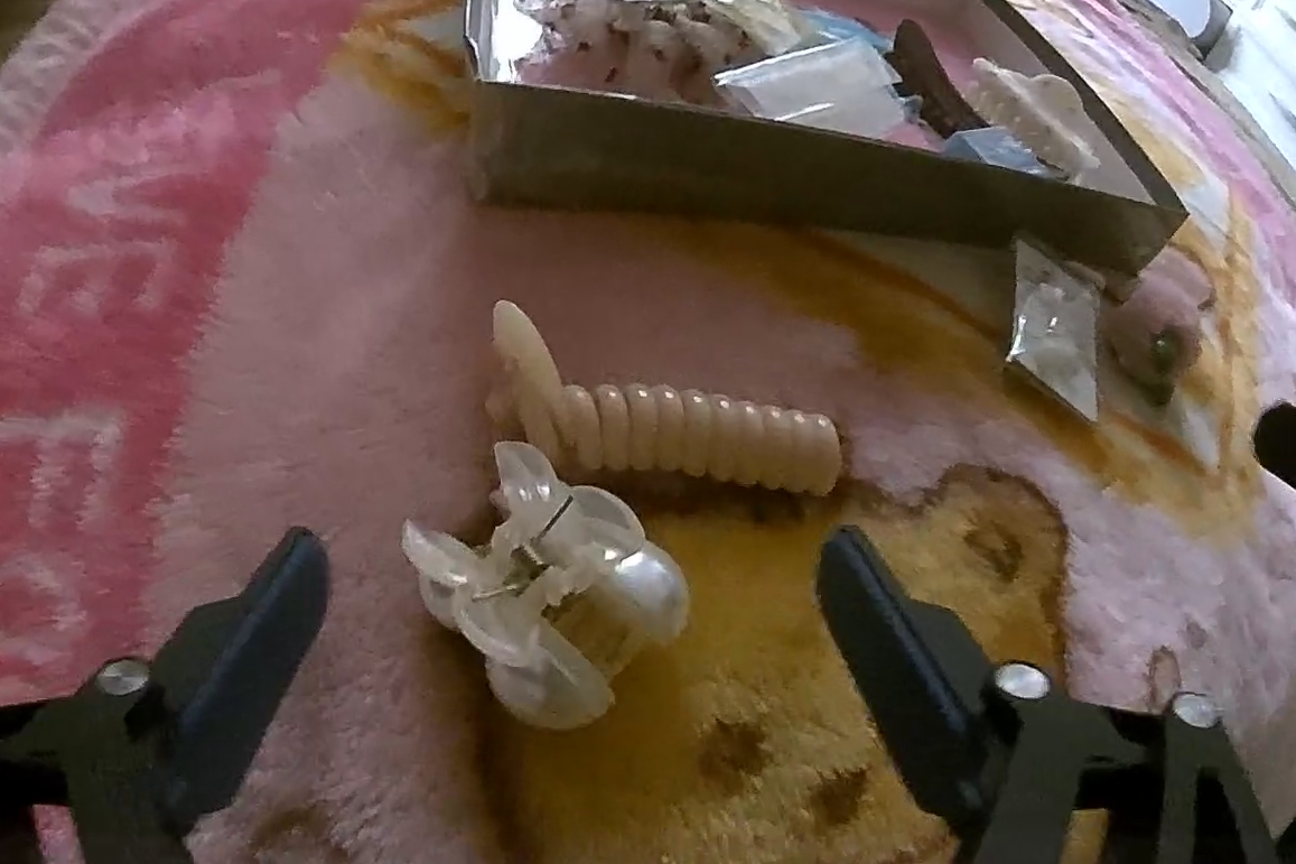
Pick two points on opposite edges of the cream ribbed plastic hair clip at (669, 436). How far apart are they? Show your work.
Real span: about 7.2 cm
Edge pixels: (499, 376), (827, 493)
Apparent span = sqrt((827 - 499)^2 + (493 - 376)^2) = 348 px
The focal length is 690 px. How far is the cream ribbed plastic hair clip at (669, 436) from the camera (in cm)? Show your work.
Depth = focal length * real span / apparent span = 690 * 7.2 / 348 = 14.3 cm
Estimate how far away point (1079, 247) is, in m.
0.216
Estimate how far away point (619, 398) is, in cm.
13.7
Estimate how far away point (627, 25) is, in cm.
21.4
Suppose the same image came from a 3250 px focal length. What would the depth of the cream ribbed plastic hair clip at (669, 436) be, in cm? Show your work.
Depth = focal length * real span / apparent span = 3250 * 7.2 / 348 = 67.2 cm
